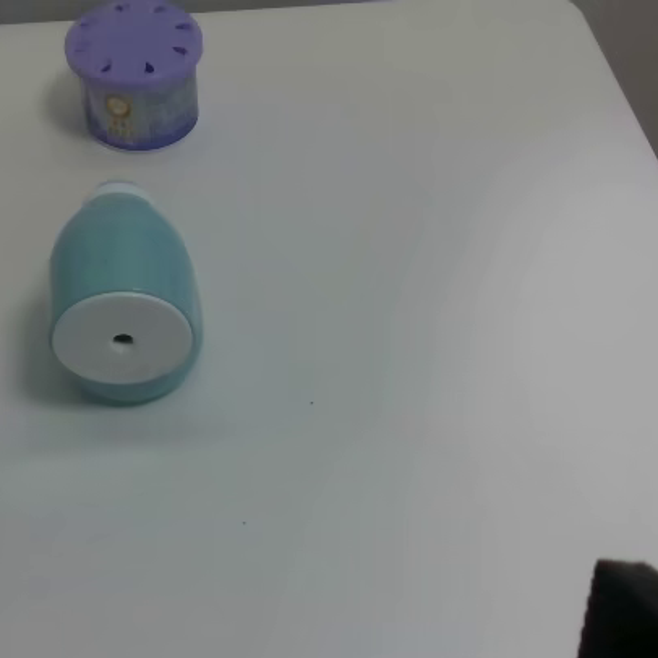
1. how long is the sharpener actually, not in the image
Approximately 0.100m.
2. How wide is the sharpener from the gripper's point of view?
Approximately 0.060m.
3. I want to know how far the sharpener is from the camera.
Approximately 0.392m.
